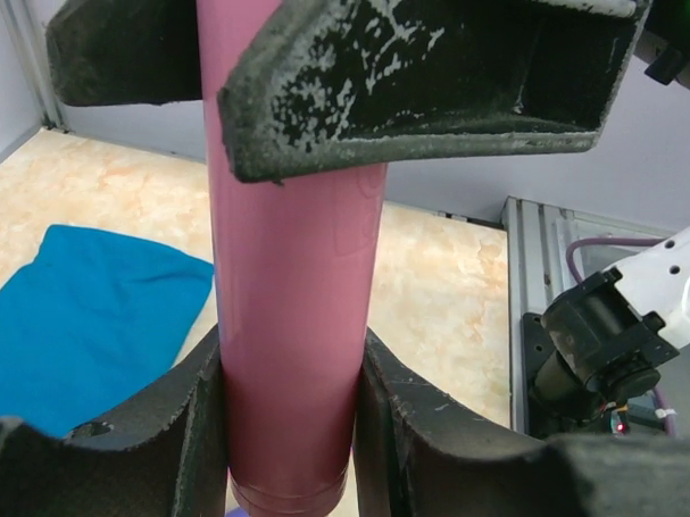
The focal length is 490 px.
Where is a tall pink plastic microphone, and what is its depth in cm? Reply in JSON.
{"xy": [297, 227], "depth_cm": 8.3}
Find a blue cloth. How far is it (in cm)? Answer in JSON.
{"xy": [75, 335], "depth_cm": 48.6}
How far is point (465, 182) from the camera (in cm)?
70.1
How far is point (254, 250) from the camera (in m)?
0.087
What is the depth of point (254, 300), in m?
0.092
